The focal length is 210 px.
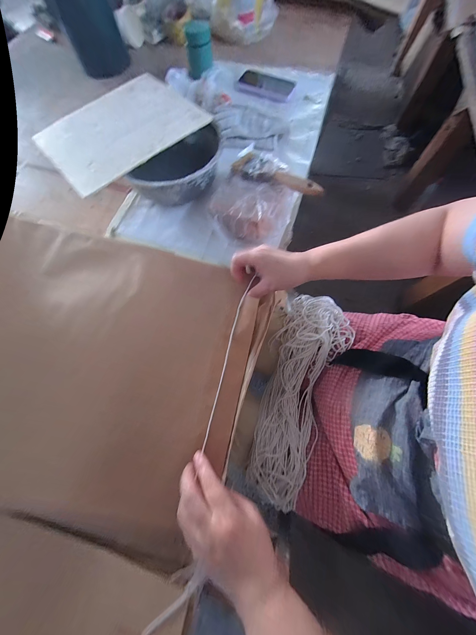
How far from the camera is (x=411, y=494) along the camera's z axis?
231 mm

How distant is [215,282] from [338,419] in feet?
0.927

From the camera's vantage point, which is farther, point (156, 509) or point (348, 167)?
point (348, 167)

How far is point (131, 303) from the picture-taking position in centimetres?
31.9

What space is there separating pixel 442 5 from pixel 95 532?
7.470 ft

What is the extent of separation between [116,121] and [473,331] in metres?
0.658

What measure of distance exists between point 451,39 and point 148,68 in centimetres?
116.7

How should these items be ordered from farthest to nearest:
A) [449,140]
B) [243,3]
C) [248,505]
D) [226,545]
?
[449,140] → [243,3] → [248,505] → [226,545]

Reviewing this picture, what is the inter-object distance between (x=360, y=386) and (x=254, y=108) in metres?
0.636

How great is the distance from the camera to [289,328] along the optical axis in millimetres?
408

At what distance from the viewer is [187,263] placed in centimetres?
35.7

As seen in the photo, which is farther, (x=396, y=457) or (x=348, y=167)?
(x=348, y=167)

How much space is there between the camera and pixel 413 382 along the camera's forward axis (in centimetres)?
26.1

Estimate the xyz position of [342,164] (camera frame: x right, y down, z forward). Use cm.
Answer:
(66.6, -97.7, 135.1)

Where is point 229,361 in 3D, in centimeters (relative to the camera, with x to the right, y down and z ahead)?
(-1.3, 6.7, 32.1)

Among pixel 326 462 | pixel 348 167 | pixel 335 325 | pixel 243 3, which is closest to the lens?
pixel 326 462

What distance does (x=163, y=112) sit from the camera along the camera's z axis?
42.1 centimetres

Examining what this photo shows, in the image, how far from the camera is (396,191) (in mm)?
1145

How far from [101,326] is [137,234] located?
8.28 inches

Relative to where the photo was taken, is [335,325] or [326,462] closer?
[326,462]

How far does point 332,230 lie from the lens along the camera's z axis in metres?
1.420

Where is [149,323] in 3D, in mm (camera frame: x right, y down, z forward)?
(-131, 8, 312)

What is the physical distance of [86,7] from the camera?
526mm
